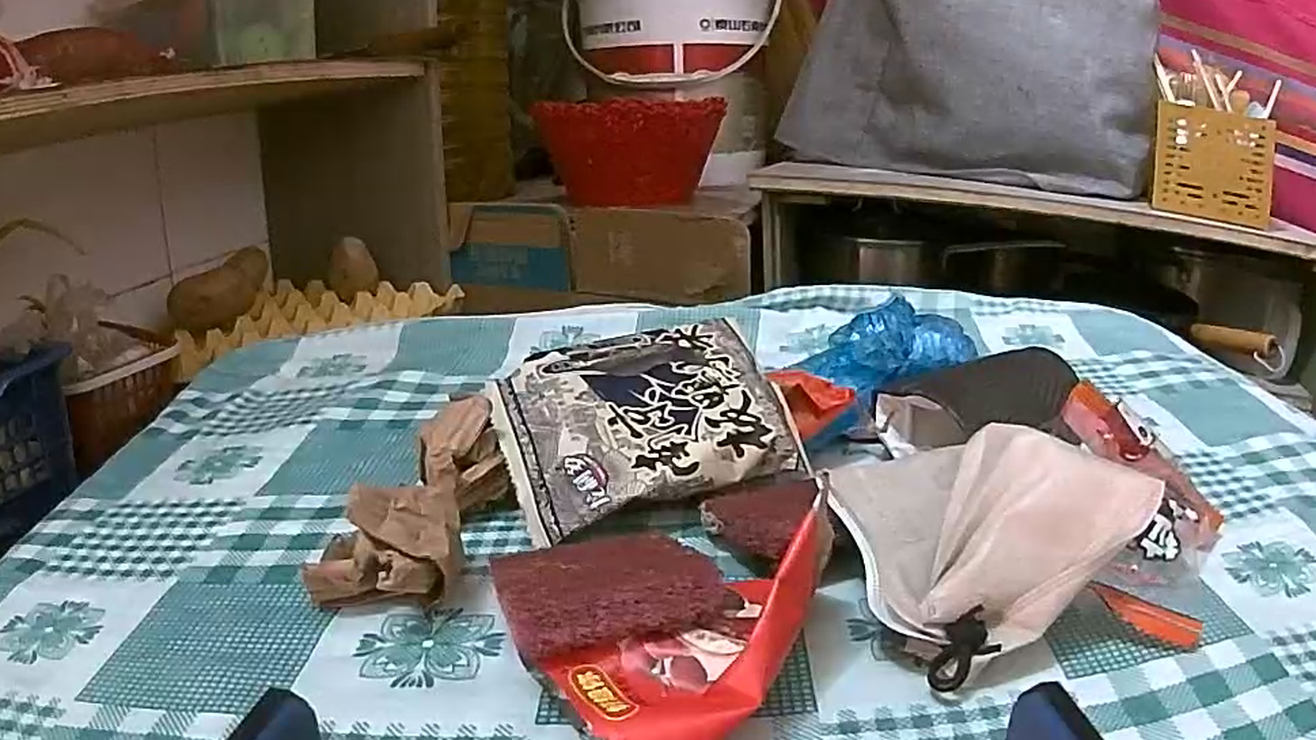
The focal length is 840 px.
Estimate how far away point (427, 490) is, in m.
0.27
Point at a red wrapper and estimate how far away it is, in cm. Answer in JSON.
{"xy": [698, 683], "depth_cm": 21.0}
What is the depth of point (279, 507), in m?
0.35
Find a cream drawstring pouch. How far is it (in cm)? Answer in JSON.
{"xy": [985, 532], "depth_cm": 23.3}
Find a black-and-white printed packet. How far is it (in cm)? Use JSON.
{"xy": [644, 425], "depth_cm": 33.3}
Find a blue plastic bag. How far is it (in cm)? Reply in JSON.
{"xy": [897, 337], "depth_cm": 38.8}
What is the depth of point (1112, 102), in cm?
81.6
